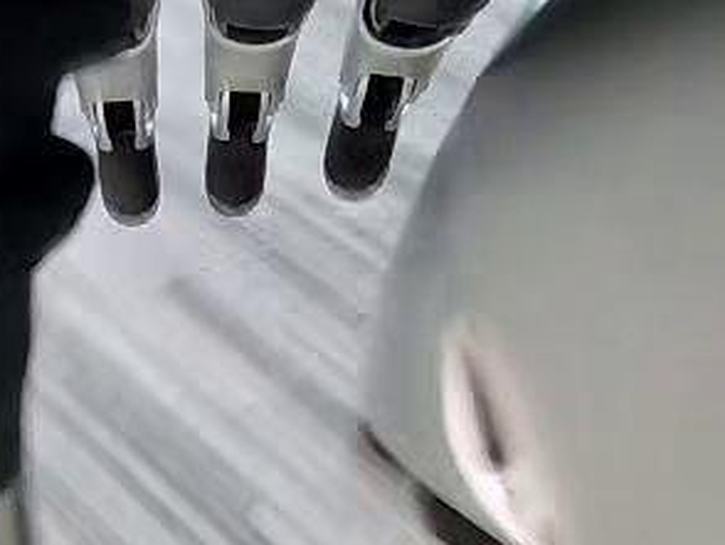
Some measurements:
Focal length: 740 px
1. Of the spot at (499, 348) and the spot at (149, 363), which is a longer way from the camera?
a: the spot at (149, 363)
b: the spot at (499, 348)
a
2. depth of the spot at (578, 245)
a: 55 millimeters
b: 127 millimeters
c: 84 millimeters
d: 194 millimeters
b
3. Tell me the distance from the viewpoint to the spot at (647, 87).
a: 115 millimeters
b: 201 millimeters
a
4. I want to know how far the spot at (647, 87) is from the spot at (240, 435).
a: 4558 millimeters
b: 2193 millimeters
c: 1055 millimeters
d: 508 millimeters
d
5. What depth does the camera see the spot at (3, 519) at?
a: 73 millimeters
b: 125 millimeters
a
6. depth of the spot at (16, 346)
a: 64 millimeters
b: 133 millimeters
a
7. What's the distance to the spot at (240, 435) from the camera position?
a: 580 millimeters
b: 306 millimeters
a
